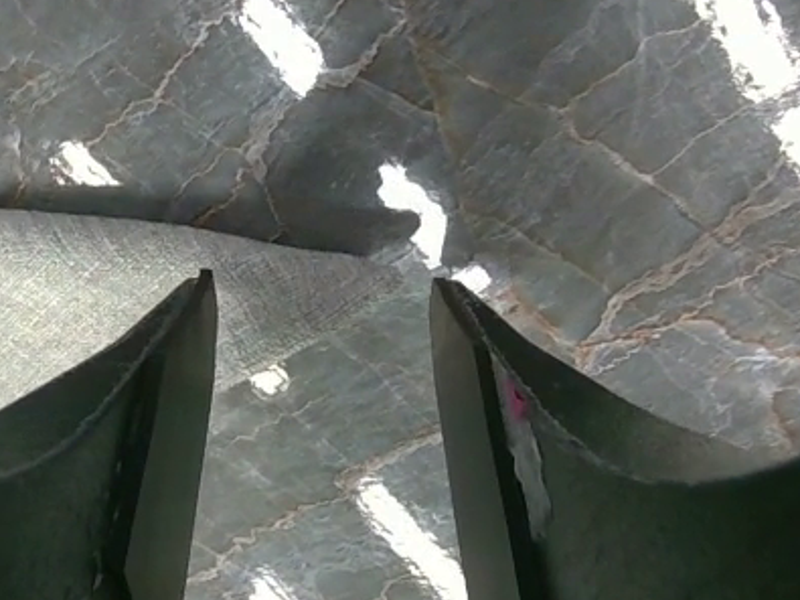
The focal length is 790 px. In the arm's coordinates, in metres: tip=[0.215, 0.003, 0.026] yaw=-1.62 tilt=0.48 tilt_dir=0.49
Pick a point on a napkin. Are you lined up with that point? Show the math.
Napkin: at (337, 262)
Where the gripper would land: (343, 248)
Error right in the picture ≈ -0.002 m
Error up in the picture ≈ -0.003 m
Picture right, in the arm's axes = (cos(yaw), sin(yaw)) = (cos(-1.62), sin(-1.62)) = (-0.049, -0.999)
Picture up, in the arm's axes = (-sin(yaw), cos(yaw)) = (0.999, -0.049)
Move = error right · picture right + error up · picture up = -0.002 · (-0.049, -0.999) + (-0.003) · (0.999, -0.049) = (-0.003, 0.002) m
Goal = tip + move = (0.215, 0.003) + (-0.003, 0.002) = (0.212, 0.005) m
Distance to move = √((-0.003)² + 0.002²) = 0.004 m
Lined up (within 0.02 m)? 0.004 < 0.02, so yes
